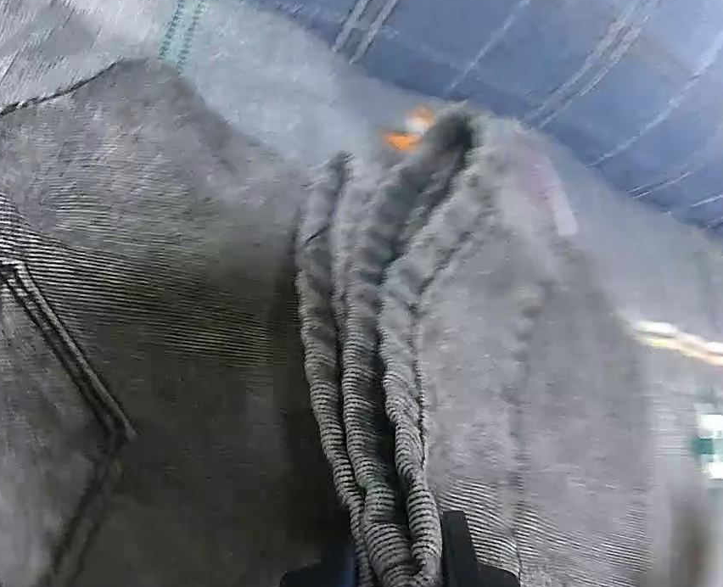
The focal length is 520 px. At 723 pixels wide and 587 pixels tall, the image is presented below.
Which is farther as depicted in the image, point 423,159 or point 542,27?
point 542,27

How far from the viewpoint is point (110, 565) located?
0.418 ft

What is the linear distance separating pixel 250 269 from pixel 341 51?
0.191 metres

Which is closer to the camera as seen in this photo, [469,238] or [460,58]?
[469,238]

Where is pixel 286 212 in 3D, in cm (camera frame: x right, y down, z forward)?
(-2.7, -3.0, 18.6)

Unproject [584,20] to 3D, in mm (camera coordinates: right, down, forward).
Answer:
(139, -186, 286)

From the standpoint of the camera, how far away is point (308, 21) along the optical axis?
0.913ft

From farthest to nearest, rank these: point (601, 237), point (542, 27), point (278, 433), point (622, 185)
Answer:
point (622, 185) > point (601, 237) > point (542, 27) > point (278, 433)

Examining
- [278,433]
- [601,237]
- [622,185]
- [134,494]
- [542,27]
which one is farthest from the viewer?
[622,185]

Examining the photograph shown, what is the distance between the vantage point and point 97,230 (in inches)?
6.06

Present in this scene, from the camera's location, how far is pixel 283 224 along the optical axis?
184 mm

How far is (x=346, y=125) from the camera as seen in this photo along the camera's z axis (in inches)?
10.39

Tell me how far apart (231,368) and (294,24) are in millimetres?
216

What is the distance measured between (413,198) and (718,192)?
43.7 centimetres

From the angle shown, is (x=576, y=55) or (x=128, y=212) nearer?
(x=128, y=212)

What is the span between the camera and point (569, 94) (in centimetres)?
33.8

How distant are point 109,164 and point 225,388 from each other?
8.3 centimetres

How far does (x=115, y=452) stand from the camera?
141 mm

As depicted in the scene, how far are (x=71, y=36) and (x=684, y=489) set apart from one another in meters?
0.441

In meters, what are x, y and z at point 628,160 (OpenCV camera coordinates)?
(0.223, -0.123, 0.395)

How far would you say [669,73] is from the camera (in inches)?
12.55

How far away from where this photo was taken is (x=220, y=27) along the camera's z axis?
9.79 inches
